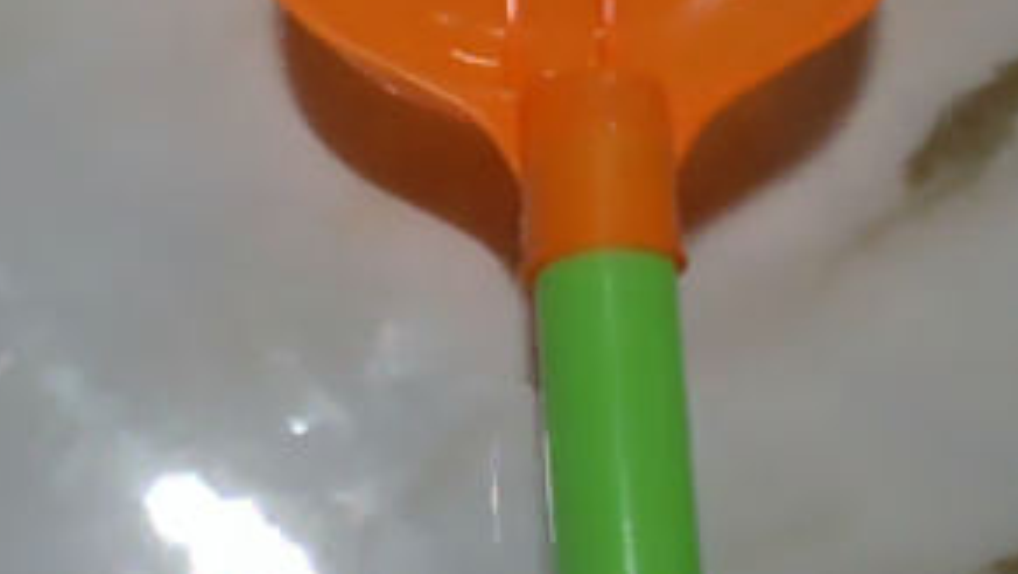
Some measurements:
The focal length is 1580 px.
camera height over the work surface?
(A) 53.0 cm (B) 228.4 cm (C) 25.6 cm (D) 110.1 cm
C
